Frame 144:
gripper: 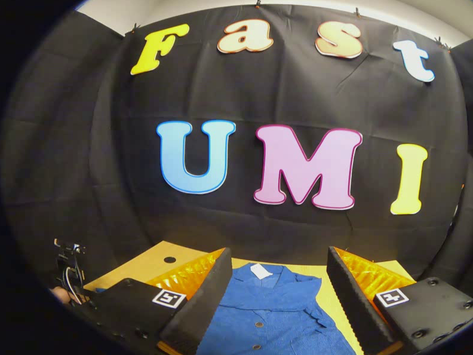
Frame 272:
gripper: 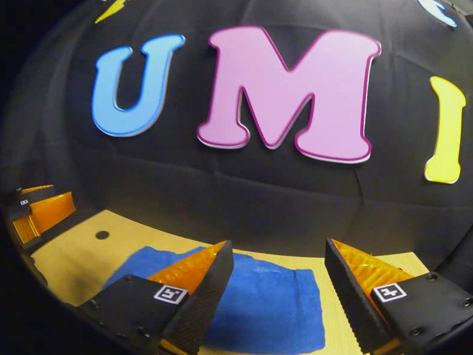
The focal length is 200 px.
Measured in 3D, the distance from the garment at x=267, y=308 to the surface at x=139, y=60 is 0.713 meters.
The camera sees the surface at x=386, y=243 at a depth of 0.384 meters.
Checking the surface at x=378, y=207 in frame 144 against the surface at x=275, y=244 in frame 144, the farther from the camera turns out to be the surface at x=275, y=244 in frame 144.
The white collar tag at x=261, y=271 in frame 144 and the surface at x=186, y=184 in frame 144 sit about 0.486 meters from each other.
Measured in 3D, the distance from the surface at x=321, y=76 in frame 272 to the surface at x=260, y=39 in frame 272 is 0.160 meters.
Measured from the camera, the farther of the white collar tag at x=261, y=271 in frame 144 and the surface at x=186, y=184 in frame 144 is the surface at x=186, y=184 in frame 144.
